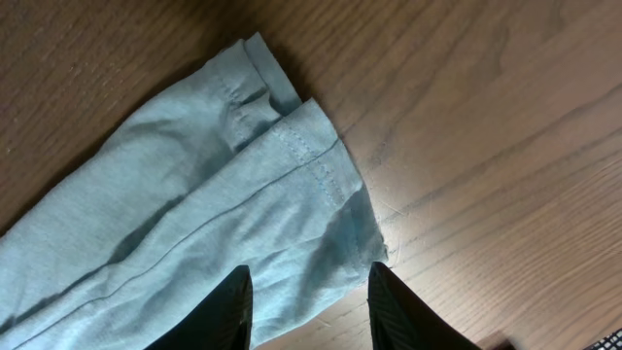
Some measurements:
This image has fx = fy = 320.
Along the gripper's pointing direction, how far is the fingertip plane from the fabric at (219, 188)? around 7.4 cm
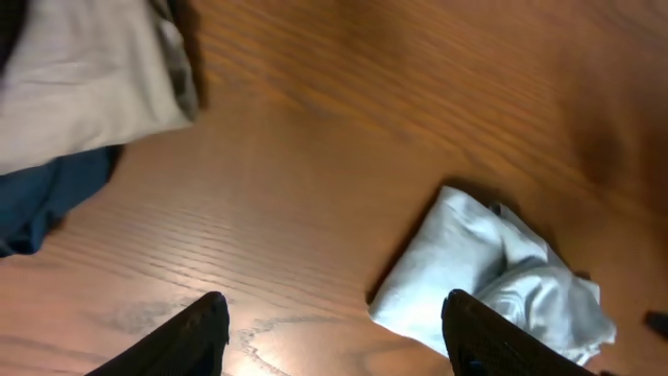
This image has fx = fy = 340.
Along the gripper's pointing direction, how far is the fingertip plane from the garment at (43, 191)? around 13.6 cm
